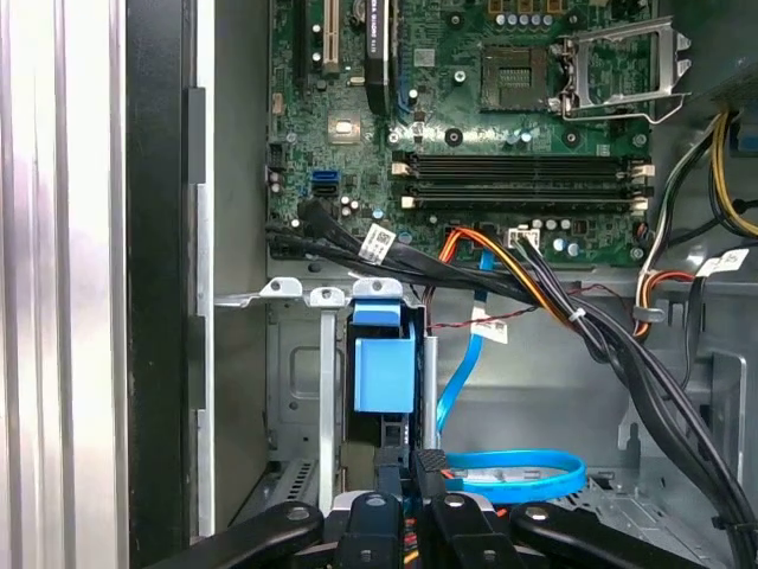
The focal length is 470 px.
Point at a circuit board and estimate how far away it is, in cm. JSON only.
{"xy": [471, 56], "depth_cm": 29.9}
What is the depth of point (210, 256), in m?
0.158
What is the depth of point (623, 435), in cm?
26.2
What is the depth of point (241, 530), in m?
0.100
